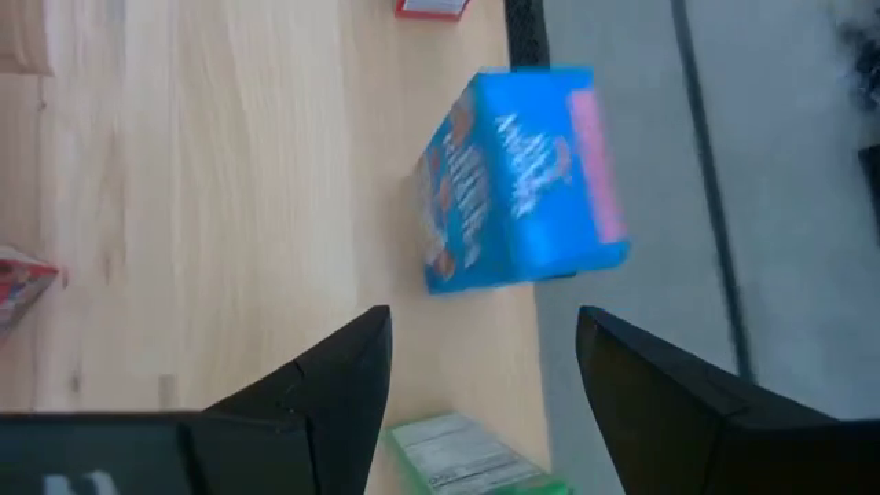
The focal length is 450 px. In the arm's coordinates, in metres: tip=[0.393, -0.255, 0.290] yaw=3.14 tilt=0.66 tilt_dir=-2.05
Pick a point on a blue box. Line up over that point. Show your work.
Blue box: at (516, 179)
Going straight down, the gripper lands at: (376, 339)
Error right in the picture ≈ 0.021 m
Error up in the picture ≈ 0.049 m
Picture right, in the arm's axes = (cos(yaw), sin(yaw)) = (cos(3.14), sin(3.14)) = (-1.000, 0.002)
Picture up, in the arm's axes = (-sin(yaw), cos(yaw)) = (-0.002, -1.000)
Move = error right × picture right + error up × picture up = 0.021 × (-1.000, 0.002) + 0.049 × (-0.002, -1.000) = (-0.021, -0.049) m
Goal = tip + move = (0.393, -0.255) + (-0.021, -0.049) = (0.372, -0.304) m
Distance to move = √((-0.021)² + (-0.049)²) = 0.053 m
Lined up already (within 0.02 m)? 0.053 ≥ 0.02, so no
